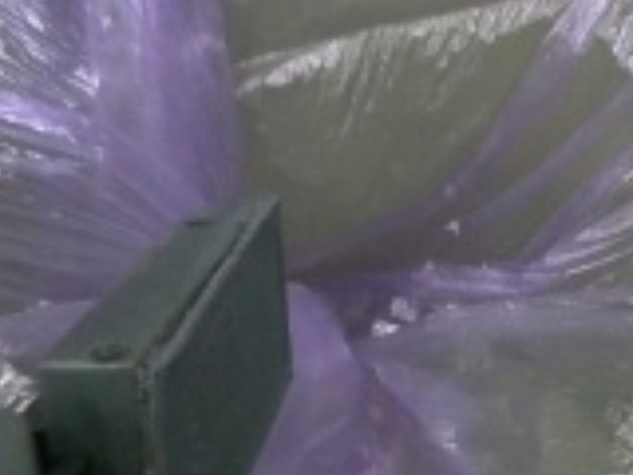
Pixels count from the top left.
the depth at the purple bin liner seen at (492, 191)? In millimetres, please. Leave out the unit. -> 186
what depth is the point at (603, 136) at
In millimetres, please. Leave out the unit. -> 171
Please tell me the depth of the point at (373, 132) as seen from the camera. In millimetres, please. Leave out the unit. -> 184
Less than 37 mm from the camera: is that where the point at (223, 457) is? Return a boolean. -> False
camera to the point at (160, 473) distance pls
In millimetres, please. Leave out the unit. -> 72
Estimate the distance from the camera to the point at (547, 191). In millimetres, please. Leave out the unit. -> 180
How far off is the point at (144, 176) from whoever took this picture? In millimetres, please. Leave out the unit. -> 140
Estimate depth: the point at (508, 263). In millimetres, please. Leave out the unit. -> 191
